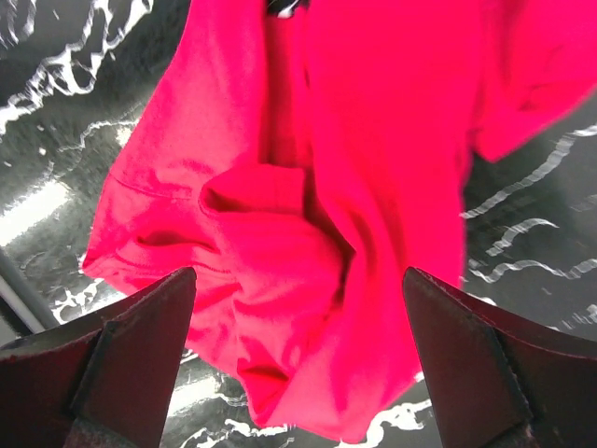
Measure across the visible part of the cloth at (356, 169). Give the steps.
Actual size ~ 19.4 cm
Edge pixels: (173, 58), (465, 236)
Apparent size = sqrt((465 - 173)**2 + (236 - 58)**2) = 342 px
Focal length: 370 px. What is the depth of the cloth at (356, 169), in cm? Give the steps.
Depth = focal length * actual size / apparent size = 370 * 19.4 / 342 = 21.0 cm
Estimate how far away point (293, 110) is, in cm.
19.6
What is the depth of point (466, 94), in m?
0.164
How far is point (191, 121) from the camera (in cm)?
21.8
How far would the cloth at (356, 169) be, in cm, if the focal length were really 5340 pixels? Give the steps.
Depth = focal length * actual size / apparent size = 5340 * 19.4 / 342 = 302.9 cm
